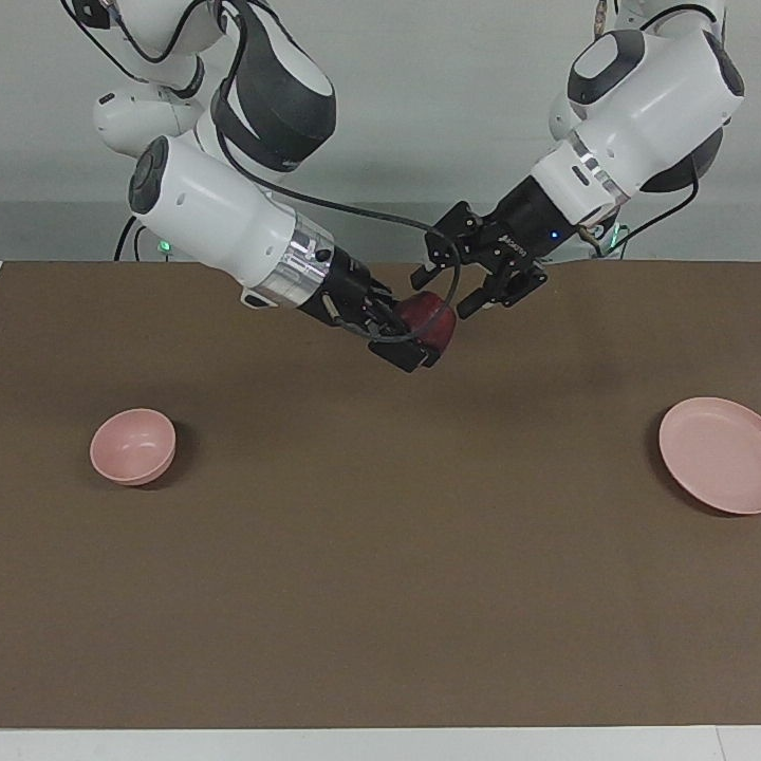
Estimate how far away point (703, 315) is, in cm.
116.5
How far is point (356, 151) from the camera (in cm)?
177.8
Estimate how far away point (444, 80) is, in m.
1.623
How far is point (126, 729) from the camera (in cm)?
77.3
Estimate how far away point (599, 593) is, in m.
0.874
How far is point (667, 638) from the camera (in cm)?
83.8
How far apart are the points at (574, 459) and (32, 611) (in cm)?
78.8
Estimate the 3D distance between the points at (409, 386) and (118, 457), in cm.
46.5
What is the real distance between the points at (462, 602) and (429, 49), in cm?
129.5
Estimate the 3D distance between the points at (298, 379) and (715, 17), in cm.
73.7
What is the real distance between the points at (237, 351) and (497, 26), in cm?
102.2
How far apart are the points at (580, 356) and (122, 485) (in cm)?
76.5
